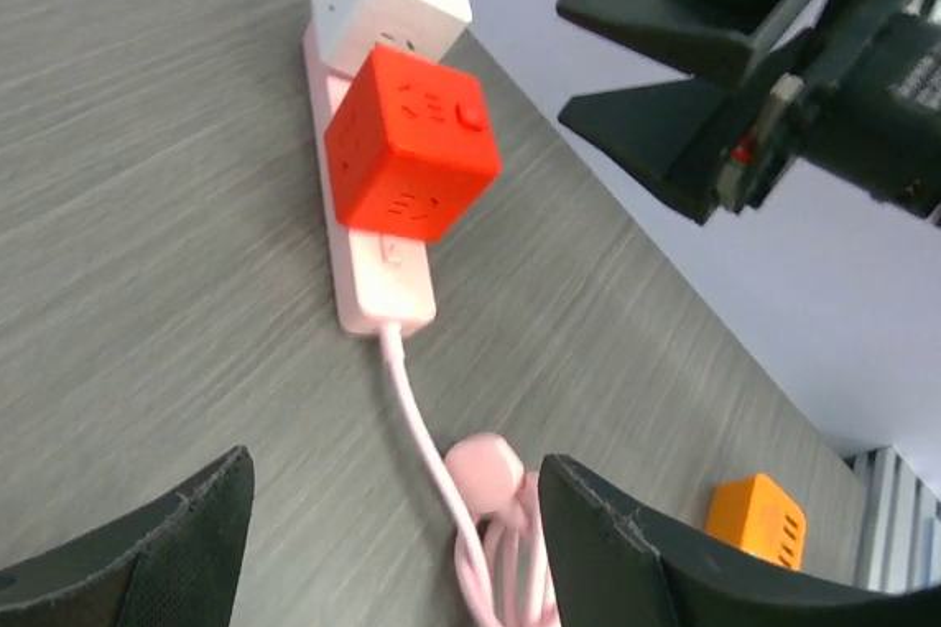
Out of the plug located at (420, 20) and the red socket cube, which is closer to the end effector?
the red socket cube

